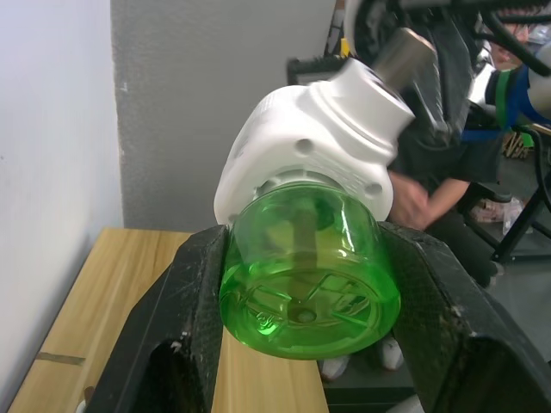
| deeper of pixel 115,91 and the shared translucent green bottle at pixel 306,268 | pixel 115,91 |
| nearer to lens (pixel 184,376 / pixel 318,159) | pixel 184,376 |
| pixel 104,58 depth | 51.8 centimetres |
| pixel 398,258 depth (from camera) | 8.4 centimetres |
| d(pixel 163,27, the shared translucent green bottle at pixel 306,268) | 59.1 centimetres |
